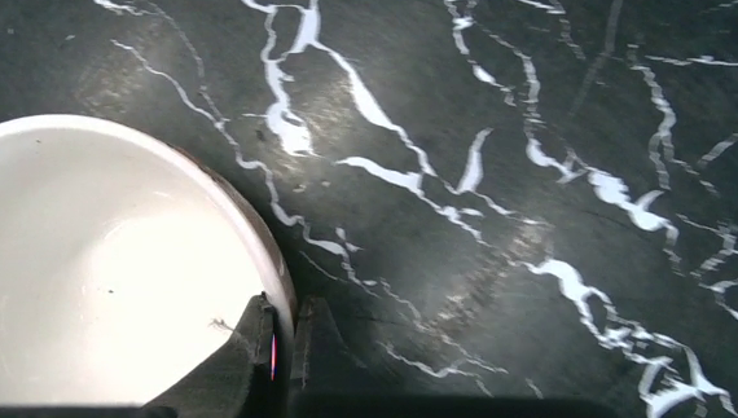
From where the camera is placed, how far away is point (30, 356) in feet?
0.53

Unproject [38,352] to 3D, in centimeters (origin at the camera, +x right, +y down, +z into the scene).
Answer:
(-10.2, 4.4, 16.2)

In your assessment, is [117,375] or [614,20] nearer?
[117,375]

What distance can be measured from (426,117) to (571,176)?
53mm

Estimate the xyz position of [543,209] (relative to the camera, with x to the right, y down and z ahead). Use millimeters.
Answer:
(59, 0, 199)

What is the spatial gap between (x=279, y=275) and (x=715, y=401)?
0.552 ft

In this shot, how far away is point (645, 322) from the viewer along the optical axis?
0.658ft

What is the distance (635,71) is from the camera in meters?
0.20

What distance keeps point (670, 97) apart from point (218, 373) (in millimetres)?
178

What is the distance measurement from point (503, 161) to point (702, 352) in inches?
3.79

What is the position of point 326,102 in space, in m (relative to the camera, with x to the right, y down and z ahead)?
(-0.015, -0.036, 0.196)

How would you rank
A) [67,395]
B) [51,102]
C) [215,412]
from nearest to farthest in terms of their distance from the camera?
[215,412], [67,395], [51,102]

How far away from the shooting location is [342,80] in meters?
0.20

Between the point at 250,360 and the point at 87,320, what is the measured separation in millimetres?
105

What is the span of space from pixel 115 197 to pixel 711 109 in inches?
7.70

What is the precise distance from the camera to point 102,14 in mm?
194

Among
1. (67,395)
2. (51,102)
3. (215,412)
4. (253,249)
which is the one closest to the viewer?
(215,412)

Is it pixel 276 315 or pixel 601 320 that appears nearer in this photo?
pixel 276 315

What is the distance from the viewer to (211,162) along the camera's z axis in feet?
0.64

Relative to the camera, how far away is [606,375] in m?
0.20

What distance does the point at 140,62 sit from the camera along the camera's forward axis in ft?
0.64

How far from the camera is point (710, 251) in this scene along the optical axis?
200mm
